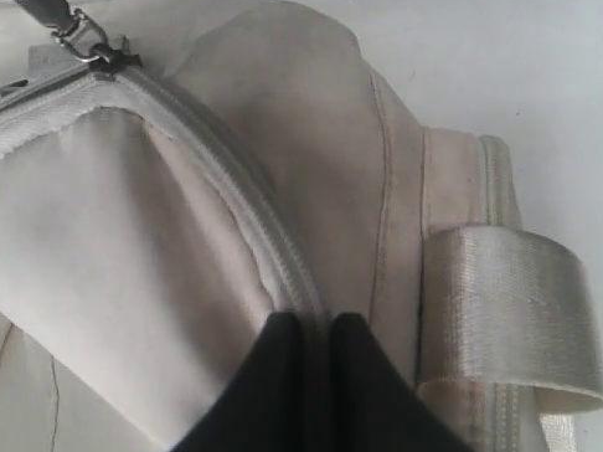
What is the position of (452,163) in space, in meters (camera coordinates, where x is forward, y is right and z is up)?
(0.182, 0.045, 0.019)

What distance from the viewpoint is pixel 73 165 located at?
0.152 metres

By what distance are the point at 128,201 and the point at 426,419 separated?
0.090 metres

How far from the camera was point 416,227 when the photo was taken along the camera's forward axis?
0.170 meters

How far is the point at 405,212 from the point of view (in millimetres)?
170

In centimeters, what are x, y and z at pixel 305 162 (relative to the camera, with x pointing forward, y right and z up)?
(16.1, 0.1, 1.7)

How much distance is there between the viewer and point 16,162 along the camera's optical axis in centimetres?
16.2

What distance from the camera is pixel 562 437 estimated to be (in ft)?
0.801

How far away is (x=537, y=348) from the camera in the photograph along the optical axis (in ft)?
0.473

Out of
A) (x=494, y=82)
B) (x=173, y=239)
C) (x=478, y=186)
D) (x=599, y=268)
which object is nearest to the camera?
(x=173, y=239)

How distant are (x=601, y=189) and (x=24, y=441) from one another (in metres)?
0.291

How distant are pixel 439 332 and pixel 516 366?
2.0cm

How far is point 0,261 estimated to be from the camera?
162 mm

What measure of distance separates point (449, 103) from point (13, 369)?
0.867 feet

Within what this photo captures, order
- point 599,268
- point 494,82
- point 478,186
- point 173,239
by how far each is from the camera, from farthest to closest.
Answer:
point 494,82
point 599,268
point 478,186
point 173,239

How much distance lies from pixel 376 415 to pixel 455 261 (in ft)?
0.270

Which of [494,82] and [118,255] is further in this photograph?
[494,82]

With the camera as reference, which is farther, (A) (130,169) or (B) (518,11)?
(B) (518,11)

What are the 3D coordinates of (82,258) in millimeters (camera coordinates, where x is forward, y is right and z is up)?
(150, -53, -8)

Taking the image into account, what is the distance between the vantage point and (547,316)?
0.149 m

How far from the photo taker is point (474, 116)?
32.8 cm

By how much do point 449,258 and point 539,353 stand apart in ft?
0.102
